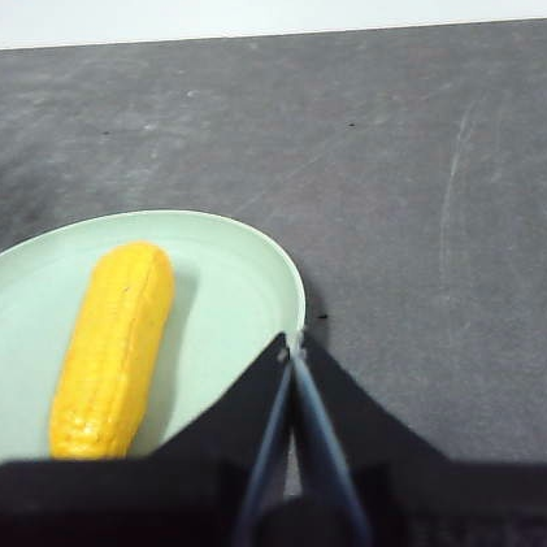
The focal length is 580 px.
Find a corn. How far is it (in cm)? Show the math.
Position in the image: (99, 403)
Opposite edges: (70, 341), (153, 364)
Size in pixels = √((153 − 70)² + (364 − 341)²) = 86 px
True size ≈ 3.8 cm
Distance from the camera = focal length × true size ÷ size in pixels = 580 × 3.8 ÷ 86 = 25.6 cm
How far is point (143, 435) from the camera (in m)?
0.26
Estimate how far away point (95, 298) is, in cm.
28.2
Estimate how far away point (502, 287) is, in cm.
32.1
